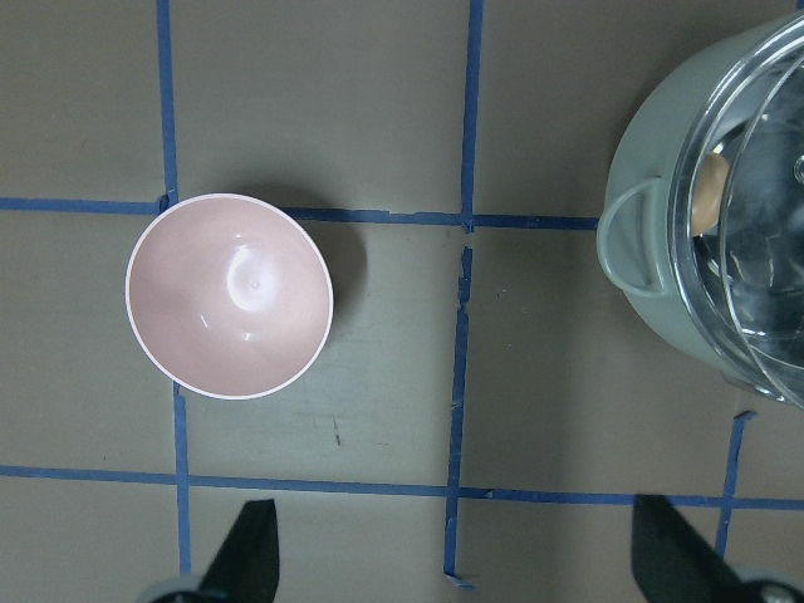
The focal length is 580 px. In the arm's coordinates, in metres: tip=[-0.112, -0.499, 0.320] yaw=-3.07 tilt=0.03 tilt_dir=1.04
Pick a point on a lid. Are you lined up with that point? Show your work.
Lid: pixel (760, 226)
Going straight down, the gripper lands at: (430, 317)
Gap right in the image ≈ 0.242 m
Gap up in the image ≈ 0.069 m
Image right, in the arm's axes = (cos(yaw), sin(yaw)) = (cos(-3.07), sin(-3.07)) = (-0.997, -0.072)
Image up, in the arm's axes = (-sin(yaw), cos(yaw)) = (0.072, -0.997)
Move = gap right × image right + gap up × image up = 0.242 × (-0.997, -0.072) + 0.069 × (0.072, -0.997) = (-0.236, -0.086) m
Target = tip + move = (-0.112, -0.499) + (-0.236, -0.086) = (-0.348, -0.585) m
Length of the move = √((-0.236)² + (-0.086)²) = 0.251 m
Lined up (within 0.02 m)? 0.251 ≥ 0.02, so no
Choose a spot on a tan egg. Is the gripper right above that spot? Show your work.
Tan egg: pixel (710, 185)
Going straight down, the gripper lands at: (430, 317)
Gap right in the image ≈ 0.185 m
Gap up in the image ≈ 0.098 m
Image right, in the arm's axes = (cos(yaw), sin(yaw)) = (cos(-3.07), sin(-3.07)) = (-0.997, -0.072)
Image up, in the arm's axes = (-sin(yaw), cos(yaw)) = (0.072, -0.997)
Move = gap right × image right + gap up × image up = 0.185 × (-0.997, -0.072) + 0.098 × (0.072, -0.997) = (-0.177, -0.111) m
Target = tip + move = (-0.112, -0.499) + (-0.177, -0.111) = (-0.289, -0.610) m
Length of the move = √((-0.177)² + (-0.111)²) = 0.209 m
Lined up (within 0.02 m)? 0.209 ≥ 0.02, so no
